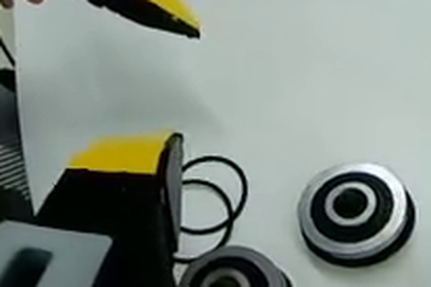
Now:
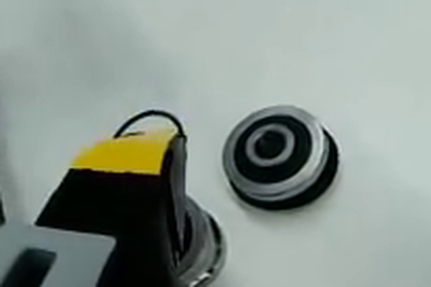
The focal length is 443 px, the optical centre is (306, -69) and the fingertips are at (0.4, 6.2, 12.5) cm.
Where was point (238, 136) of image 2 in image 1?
[315, 191]
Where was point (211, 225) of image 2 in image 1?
[284, 281]
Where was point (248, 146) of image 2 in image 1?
[327, 204]
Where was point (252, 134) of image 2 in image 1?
[331, 191]
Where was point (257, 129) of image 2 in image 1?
[335, 187]
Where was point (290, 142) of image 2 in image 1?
[371, 202]
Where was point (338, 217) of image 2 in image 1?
[411, 274]
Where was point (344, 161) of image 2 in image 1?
[418, 217]
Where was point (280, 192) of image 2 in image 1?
[359, 251]
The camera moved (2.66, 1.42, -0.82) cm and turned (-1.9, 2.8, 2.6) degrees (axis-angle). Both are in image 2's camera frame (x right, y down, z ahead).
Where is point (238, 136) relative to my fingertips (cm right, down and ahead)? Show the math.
Match in image 1: (315, 191)
Lens distortion: too large to triangulate
Estimated depth ≈ 16.1 cm
Right of the camera ≈ -2.7 cm
Down from the camera ≈ 8.1 cm
Offset = (right, down, depth) - fingertips = (-2.7, 8.1, 16.1) - (0.4, 6.2, 12.5) = (-3.1, 1.9, 3.6) cm
Between the fingers? no
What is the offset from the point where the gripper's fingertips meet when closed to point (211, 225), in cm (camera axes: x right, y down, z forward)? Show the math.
Match in image 1: (284, 281)
Lens distortion: too large to triangulate
Estimated depth ≈ 13.4 cm
Right of the camera ≈ -3.5 cm
Down from the camera ≈ 10.8 cm
Offset = (right, down, depth) - fingertips = (-3.5, 10.8, 13.4) - (0.4, 6.2, 12.5) = (-3.9, 4.6, 0.9) cm
Between the fingers? no
